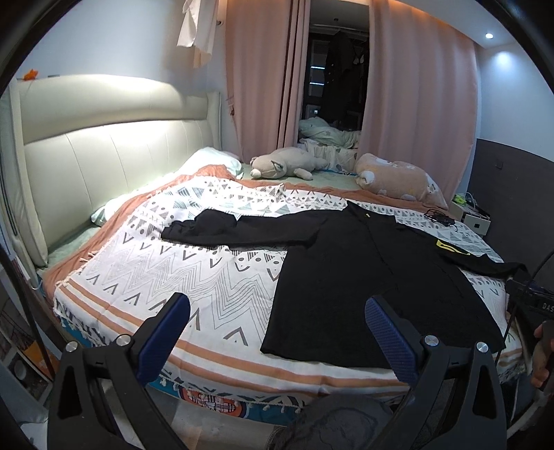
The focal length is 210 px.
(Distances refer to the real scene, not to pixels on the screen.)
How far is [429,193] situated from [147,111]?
1.67 m

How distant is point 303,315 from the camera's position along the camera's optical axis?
13.92 inches

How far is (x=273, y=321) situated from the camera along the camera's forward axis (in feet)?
1.10

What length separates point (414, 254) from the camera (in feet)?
1.81

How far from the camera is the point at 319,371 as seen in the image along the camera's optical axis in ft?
0.85

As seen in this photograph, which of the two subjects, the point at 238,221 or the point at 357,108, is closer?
the point at 238,221

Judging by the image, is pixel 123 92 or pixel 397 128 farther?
pixel 397 128

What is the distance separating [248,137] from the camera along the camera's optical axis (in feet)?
5.28

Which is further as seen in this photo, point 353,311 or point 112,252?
point 112,252

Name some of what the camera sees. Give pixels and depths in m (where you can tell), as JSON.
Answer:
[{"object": "large black long-sleeved shirt", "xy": [363, 270], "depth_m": 0.485}, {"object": "patterned bedspread", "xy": [172, 263], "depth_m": 0.463}, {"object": "cream headboard", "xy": [97, 159]}]

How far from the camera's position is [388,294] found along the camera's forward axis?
1.331ft

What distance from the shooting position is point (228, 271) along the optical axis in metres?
0.45

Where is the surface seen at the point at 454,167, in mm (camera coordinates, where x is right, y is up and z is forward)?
(1585, 596, 1334)

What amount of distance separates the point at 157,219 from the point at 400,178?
1259mm

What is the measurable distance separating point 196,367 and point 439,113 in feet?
7.12

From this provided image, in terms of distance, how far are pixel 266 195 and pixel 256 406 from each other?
31.45 inches

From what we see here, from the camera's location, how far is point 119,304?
320mm

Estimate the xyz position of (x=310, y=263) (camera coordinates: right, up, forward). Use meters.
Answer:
(0.083, -0.070, 0.502)
